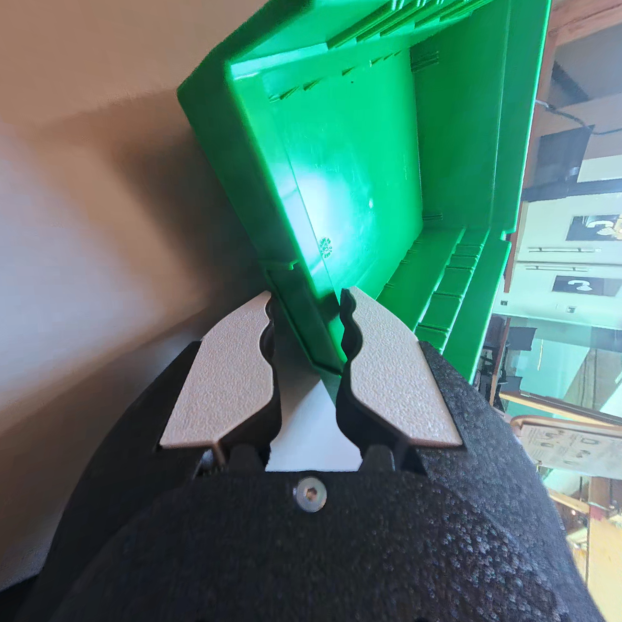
The camera sees the surface at (355,252) at a depth of 0.23 m.
The estimated depth of the surface at (534,222) from the camera is 4.04 m.
Depth comparison of the surface at (112,156) and the surface at (478,449): the farther is the surface at (112,156).
Relative to the camera, the surface at (61,411) sits at a depth of 0.09 m.
From the viewpoint of this photo, the surface at (537,396) is 4.15 m away.
